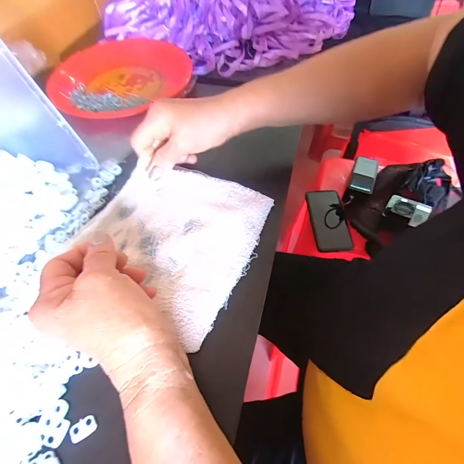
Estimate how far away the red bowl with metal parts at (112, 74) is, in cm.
48.7
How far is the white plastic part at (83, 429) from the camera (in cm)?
22.9
